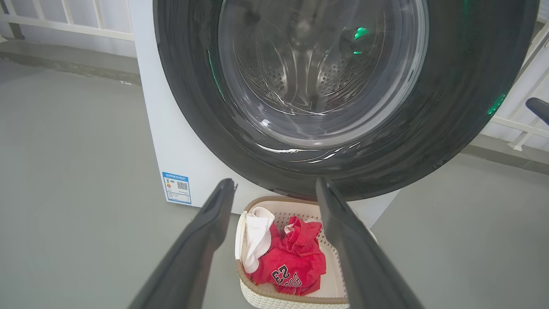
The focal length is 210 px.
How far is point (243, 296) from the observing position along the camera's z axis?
443mm

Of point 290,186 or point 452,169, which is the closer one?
point 290,186

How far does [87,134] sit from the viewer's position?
698 millimetres

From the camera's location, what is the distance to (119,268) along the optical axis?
41.8 cm

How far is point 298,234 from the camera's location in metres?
0.435

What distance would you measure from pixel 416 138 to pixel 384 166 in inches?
2.90

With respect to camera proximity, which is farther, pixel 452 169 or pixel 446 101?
pixel 452 169

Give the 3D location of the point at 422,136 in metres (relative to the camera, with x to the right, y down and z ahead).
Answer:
(0.264, -0.032, 0.365)

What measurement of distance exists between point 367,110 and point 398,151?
99 mm

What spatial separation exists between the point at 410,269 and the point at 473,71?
0.560 m

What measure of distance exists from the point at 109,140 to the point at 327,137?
72.4 centimetres

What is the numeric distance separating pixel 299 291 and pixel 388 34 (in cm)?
53.1

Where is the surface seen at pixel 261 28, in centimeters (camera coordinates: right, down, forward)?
(-2.2, -21.1, 35.5)

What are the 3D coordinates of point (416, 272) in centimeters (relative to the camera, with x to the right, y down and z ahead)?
(42.2, 34.9, 58.4)

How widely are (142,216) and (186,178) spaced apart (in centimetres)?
15.2

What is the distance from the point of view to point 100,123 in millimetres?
757

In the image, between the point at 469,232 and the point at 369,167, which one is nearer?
the point at 369,167

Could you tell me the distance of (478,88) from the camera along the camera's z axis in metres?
0.298

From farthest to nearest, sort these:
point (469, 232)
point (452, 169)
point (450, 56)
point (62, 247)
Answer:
1. point (452, 169)
2. point (469, 232)
3. point (62, 247)
4. point (450, 56)

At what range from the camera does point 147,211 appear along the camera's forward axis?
538 millimetres

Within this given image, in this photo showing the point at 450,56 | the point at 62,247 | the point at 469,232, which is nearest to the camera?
the point at 450,56

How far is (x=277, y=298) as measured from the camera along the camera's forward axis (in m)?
0.361

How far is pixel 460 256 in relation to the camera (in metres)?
0.675
